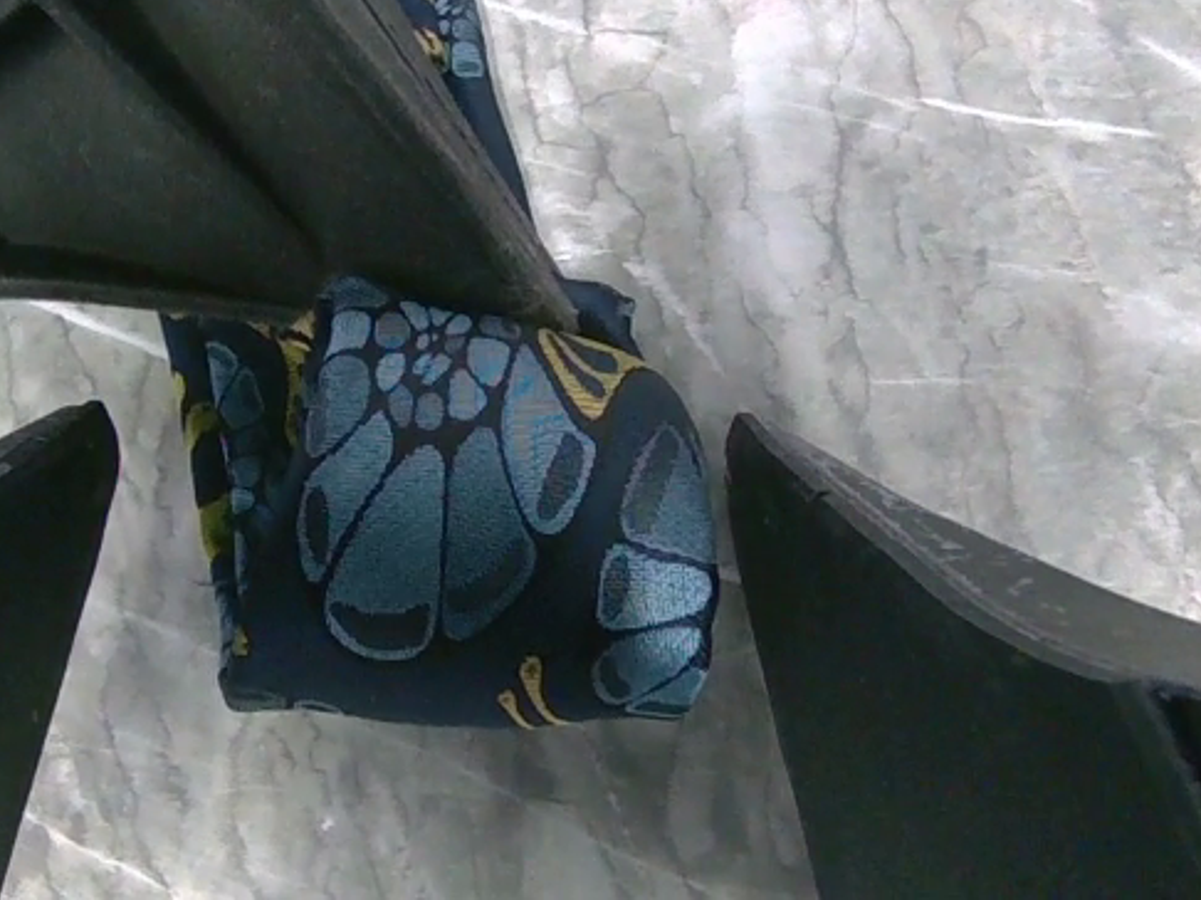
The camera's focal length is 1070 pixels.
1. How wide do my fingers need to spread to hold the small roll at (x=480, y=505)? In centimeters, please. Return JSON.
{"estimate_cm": 5.1}
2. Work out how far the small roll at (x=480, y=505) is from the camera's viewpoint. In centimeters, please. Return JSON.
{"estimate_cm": 12.3}
